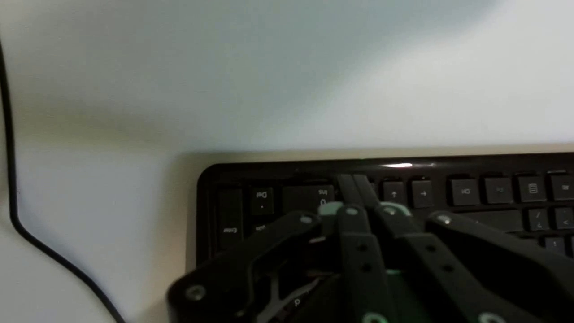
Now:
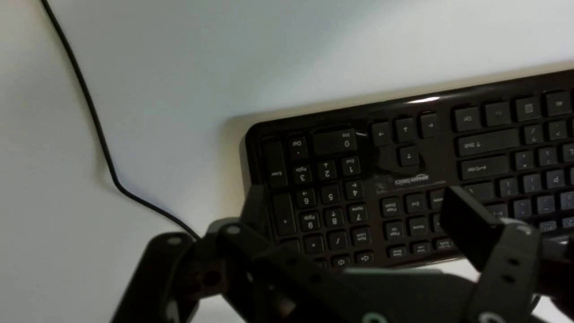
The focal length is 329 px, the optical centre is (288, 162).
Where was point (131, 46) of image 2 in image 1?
[77, 54]
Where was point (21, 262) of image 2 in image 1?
out of view
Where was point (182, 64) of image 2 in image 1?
[136, 83]
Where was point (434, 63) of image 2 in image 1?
[428, 124]
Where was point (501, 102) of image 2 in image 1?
[502, 177]
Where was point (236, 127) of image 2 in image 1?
[192, 165]
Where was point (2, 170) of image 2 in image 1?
out of view
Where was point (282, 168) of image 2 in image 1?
[238, 224]
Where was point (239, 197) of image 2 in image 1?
[178, 257]
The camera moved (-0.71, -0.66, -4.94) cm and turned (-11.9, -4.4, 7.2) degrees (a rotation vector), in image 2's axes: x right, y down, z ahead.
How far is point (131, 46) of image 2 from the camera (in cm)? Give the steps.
In image 1: (77, 54)
Lens distortion: small
With the camera's turn undone = (77, 54) rotated by (11.9, 4.4, -7.2) degrees = (79, 7)
Parallax in x = 79 - 131 = -52 px
Pixels from centre = 79 - 288 = -209 px
Depth = (focal length × move right - pixels from centre × move ahead) / parallax = (329 × (-0.71) - (-209) × (-4.94)) / (-52) = (-233.59 - 1032.46) / (-52) = -1266.05 / (-52) = 24.3 cm
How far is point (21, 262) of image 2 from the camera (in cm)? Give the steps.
In image 1: out of view, so can't triangulate
Depth by eye ≈ 27.5 cm
